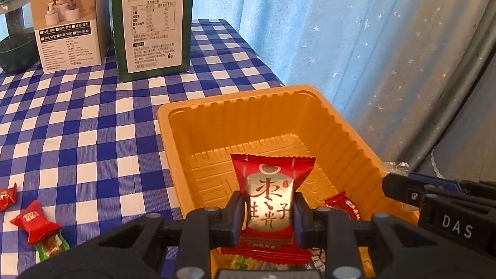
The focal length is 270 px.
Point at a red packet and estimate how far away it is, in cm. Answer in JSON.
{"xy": [269, 181], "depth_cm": 14.1}
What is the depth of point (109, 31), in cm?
47.1
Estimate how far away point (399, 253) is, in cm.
6.5
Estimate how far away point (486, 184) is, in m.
0.146
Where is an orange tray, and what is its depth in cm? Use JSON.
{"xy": [280, 121], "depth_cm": 36.3}
